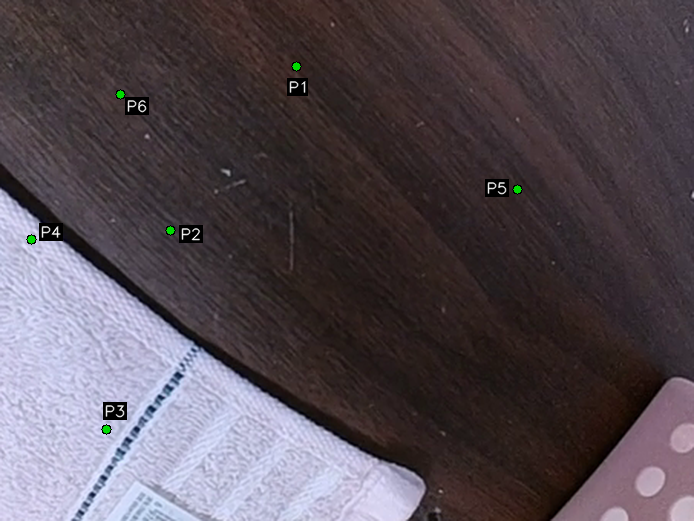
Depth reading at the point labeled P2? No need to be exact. It's roughly 106 mm from the lens.
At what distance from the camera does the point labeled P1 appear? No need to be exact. Maybe 104 mm.
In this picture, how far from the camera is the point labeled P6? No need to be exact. It's 99 mm away.
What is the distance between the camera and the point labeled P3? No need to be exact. 113 mm, roughly.
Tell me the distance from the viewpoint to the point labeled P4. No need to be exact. Approximately 102 mm.
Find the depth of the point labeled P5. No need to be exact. It's roughly 116 mm from the lens.
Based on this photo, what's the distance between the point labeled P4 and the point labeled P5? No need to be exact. I get 111 mm.
